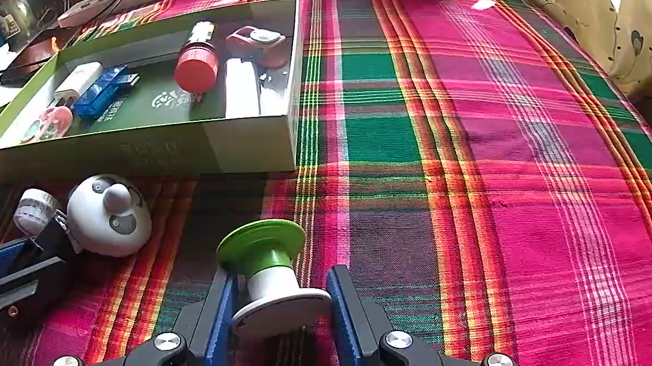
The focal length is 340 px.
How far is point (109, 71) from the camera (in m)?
0.25
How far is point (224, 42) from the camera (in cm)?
25.0
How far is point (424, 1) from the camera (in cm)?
29.4
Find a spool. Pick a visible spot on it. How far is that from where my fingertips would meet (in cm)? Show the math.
Where the fingertips would meet: at (281, 284), depth ≈ 12.9 cm
Spool: at (263, 249), depth ≈ 11.5 cm
Forward = object depth − fingertip depth = 11.5 − 12.9 = -1.4 cm
Right of the fingertips ≈ -0.6 cm
Down from the fingertips ≈ -1.6 cm
Straight-line distance = √(forward² + right² + down²) = √((-1.4)² + (-0.6)² + (-1.6)²) = 2.2 cm
